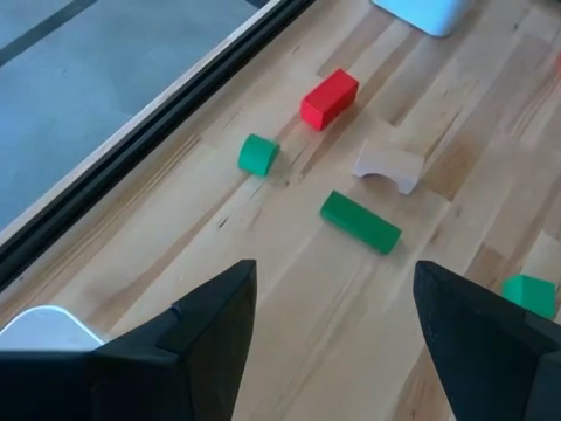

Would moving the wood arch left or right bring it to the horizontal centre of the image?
left
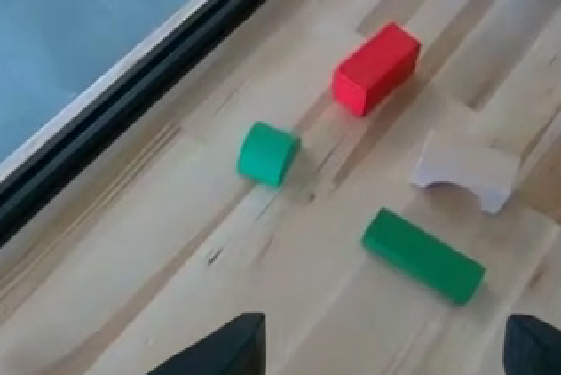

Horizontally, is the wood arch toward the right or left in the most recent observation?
right
